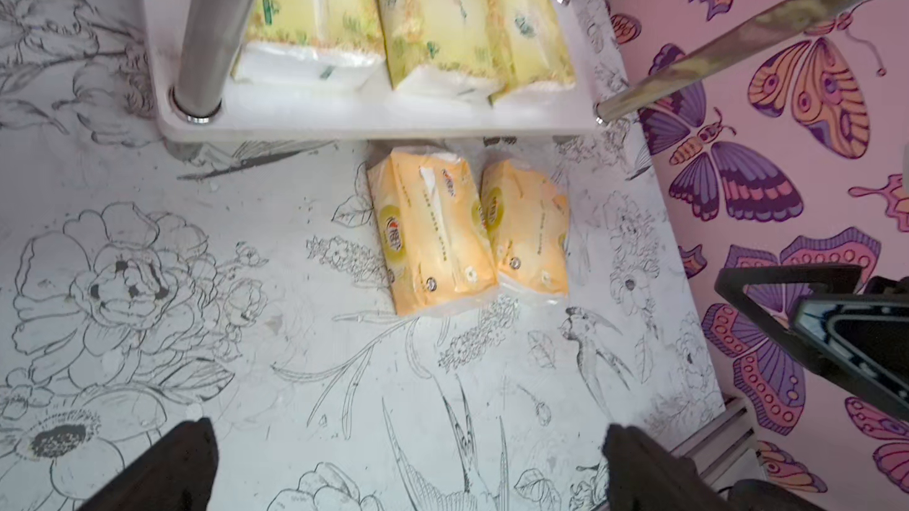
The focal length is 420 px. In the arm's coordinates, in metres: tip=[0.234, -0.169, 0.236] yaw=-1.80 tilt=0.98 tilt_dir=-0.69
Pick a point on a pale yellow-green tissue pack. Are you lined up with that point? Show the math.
Pale yellow-green tissue pack: at (313, 31)
Where the gripper would land if lowered vertically: (220, 408)
Error right in the picture: about 0.002 m
Error up in the picture: about 0.203 m
Picture right, in the arm's axes = (cos(yaw), sin(yaw)) = (cos(-1.80), sin(-1.80)) = (-0.227, -0.974)
Picture up, in the arm's axes = (-sin(yaw), cos(yaw)) = (0.974, -0.227)
Move = error right * picture right + error up * picture up = 0.002 * (-0.227, -0.974) + 0.203 * (0.974, -0.227) = (0.197, -0.048) m
Goal = tip + move = (0.234, -0.169) + (0.197, -0.048) = (0.431, -0.217) m
Distance to move = sqrt(0.197^2 + (-0.048)^2) = 0.203 m
Lined up (within 0.02 m)? 0.203 >= 0.02, so no
